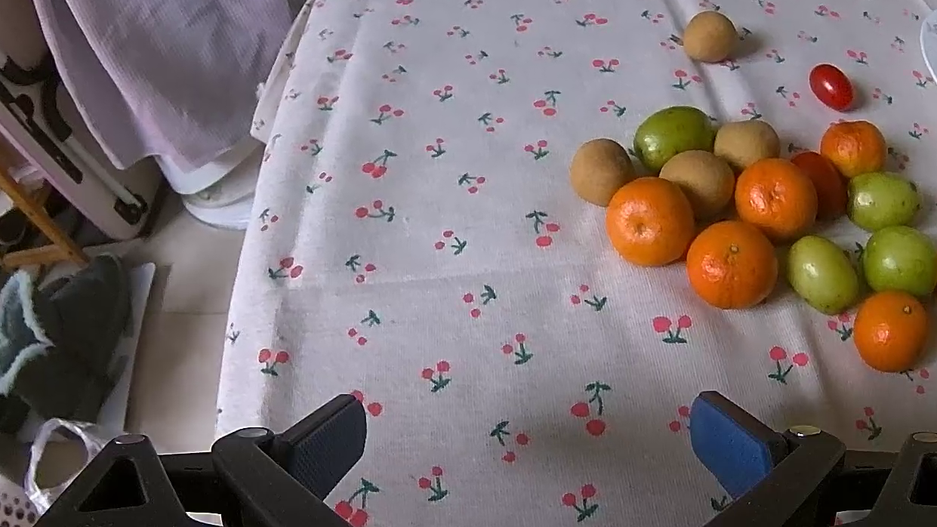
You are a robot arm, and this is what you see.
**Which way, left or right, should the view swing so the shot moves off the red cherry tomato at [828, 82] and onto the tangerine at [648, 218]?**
left

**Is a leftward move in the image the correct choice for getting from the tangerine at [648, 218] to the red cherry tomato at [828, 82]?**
no

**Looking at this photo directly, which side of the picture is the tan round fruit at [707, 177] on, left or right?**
right

